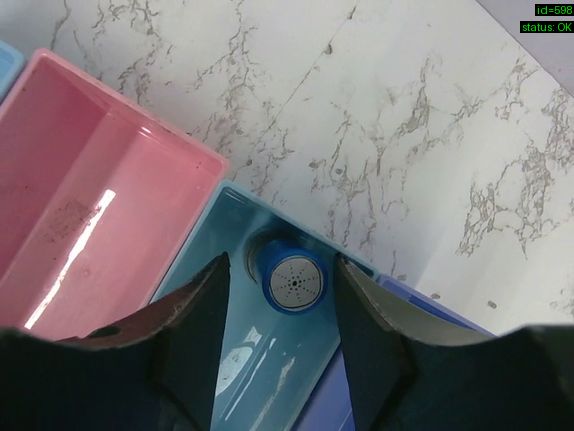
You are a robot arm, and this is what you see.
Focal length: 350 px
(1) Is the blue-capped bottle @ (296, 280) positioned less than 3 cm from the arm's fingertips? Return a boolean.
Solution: true
